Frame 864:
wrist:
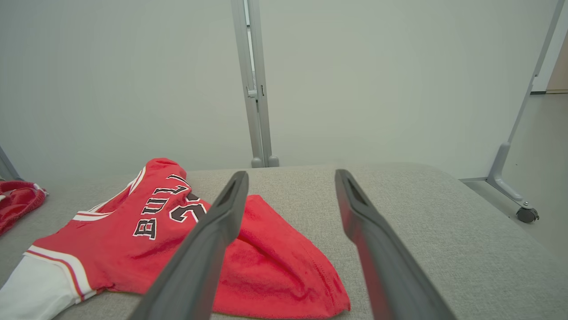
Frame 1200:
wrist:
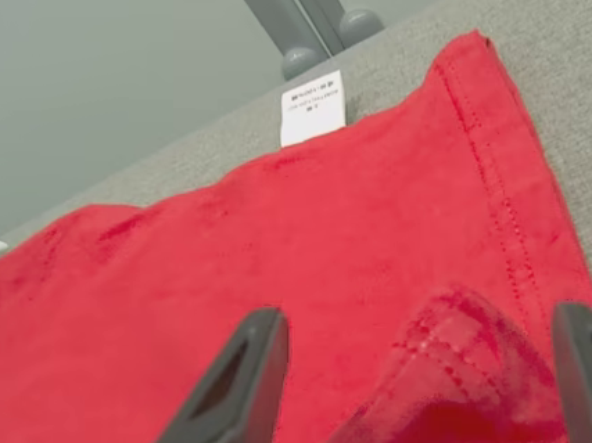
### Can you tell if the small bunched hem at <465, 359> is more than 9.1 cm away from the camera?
yes

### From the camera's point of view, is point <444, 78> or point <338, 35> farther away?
point <338, 35>

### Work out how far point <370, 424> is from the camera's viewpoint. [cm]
13.6 cm

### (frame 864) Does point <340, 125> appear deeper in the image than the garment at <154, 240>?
yes

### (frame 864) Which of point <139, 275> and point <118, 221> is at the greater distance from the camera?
point <118, 221>

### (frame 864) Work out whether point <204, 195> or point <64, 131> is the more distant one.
point <64, 131>

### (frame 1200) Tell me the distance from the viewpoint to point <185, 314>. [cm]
20.8 cm

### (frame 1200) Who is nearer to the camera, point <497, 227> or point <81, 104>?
point <497, 227>

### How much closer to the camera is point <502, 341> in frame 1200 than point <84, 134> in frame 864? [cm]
56.4 cm

